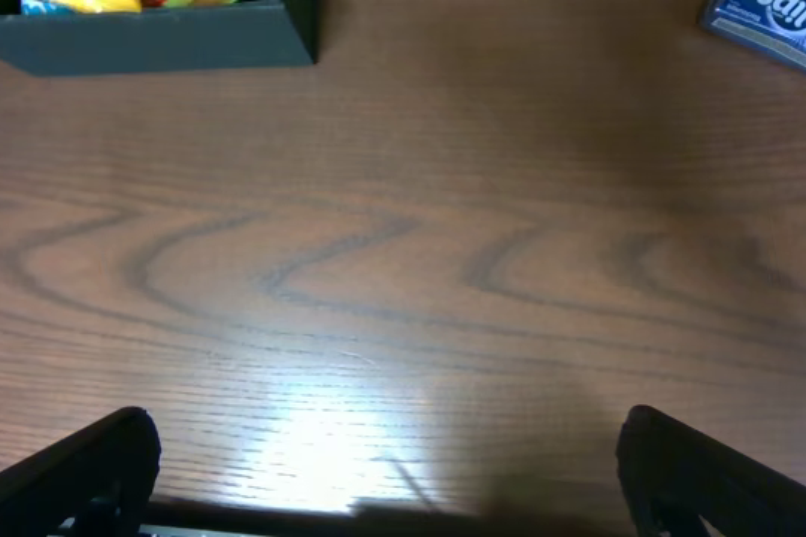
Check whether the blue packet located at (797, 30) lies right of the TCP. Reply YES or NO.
YES
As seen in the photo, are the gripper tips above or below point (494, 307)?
below
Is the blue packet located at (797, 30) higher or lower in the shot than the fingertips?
higher
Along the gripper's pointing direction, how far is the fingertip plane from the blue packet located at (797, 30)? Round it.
approximately 25 centimetres
